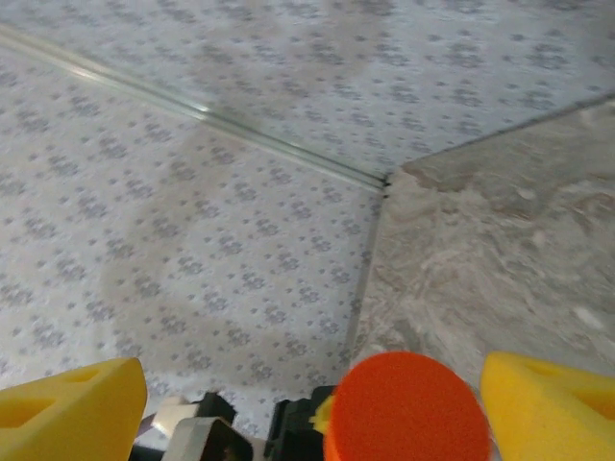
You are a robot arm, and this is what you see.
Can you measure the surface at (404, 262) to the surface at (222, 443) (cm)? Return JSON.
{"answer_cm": 57.1}
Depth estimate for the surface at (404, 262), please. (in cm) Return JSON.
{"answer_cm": 70.5}
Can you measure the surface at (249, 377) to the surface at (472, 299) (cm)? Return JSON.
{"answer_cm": 46.9}
